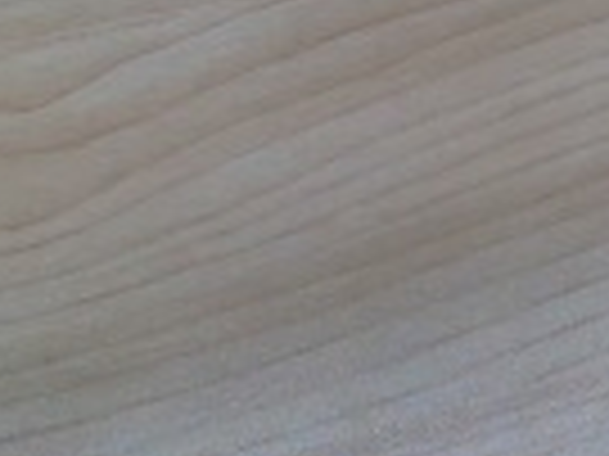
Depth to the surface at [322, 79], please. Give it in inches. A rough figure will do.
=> 6 in.
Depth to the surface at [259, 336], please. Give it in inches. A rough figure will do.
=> 5 in.
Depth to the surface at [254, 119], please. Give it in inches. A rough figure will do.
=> 6 in.
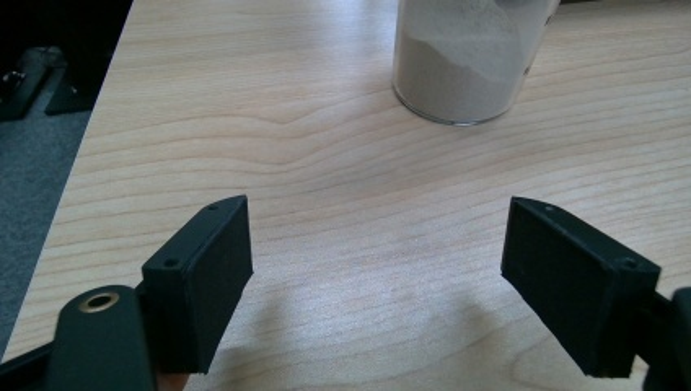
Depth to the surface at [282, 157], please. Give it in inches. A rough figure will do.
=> 6 in.
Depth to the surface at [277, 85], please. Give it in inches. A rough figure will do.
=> 7 in.
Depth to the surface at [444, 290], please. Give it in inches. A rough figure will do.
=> 4 in.
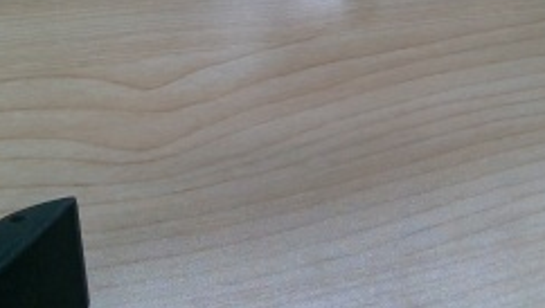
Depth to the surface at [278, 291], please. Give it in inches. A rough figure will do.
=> 4 in.
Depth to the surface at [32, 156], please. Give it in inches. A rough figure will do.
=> 5 in.
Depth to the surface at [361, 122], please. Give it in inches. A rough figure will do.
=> 6 in.
